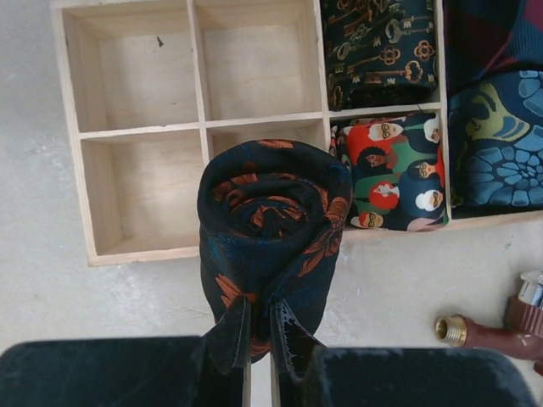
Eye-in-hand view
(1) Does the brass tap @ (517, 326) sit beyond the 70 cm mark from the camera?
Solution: Nope
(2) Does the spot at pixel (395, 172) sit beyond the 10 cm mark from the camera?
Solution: Yep
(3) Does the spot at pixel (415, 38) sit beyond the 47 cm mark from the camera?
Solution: Nope
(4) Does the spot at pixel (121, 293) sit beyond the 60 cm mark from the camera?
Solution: Nope
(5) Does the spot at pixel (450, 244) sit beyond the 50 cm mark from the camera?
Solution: Nope
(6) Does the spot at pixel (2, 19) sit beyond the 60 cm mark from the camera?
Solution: Nope
